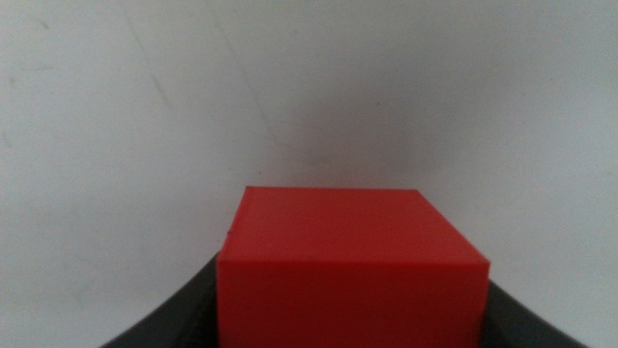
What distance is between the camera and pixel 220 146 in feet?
0.468

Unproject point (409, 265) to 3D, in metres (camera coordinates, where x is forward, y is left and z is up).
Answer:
(0.087, -0.020, -0.018)

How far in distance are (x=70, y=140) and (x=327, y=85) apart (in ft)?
0.275

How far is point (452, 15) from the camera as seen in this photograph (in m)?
0.139

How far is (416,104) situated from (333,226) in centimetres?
6.0

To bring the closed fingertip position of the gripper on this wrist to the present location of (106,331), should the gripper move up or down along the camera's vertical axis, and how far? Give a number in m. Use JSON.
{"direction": "down", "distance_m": 0.024}

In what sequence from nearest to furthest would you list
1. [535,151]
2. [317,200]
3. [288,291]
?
[288,291], [317,200], [535,151]

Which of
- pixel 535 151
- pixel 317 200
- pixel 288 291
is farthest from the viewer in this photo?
pixel 535 151

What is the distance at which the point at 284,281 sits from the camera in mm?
87

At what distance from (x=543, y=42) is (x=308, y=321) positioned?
0.118 metres

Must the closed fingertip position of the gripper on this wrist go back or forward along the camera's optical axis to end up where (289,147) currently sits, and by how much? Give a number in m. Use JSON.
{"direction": "forward", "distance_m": 0.026}

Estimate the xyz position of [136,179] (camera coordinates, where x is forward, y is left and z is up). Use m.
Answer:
(0.144, 0.057, -0.002)

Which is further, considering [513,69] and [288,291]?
[513,69]

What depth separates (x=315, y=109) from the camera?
143mm

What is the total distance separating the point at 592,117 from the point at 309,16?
0.335ft

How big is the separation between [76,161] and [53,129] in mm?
12

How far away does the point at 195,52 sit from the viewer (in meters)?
0.136

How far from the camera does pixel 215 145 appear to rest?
14.2cm

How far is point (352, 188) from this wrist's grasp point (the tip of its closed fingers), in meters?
0.041

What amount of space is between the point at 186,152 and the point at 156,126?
0.040ft

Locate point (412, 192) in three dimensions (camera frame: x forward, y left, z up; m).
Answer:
(0.140, -0.033, -0.006)

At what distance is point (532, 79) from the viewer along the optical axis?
5.73 inches

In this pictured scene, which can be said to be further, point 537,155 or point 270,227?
point 537,155

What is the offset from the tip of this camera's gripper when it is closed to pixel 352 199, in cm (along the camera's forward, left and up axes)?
(1.0, -0.6, 2.4)

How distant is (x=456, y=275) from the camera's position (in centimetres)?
8.8

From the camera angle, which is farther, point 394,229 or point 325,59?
point 325,59

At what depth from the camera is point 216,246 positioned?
0.495 feet
